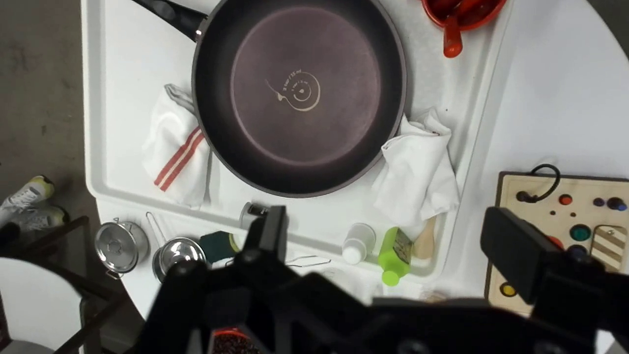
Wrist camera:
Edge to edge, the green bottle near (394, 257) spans 4.7 centimeters.
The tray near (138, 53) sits 62.0 centimeters from the camera.
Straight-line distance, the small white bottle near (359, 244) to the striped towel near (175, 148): 32.9 centimeters.
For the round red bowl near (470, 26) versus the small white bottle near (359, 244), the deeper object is the small white bottle.
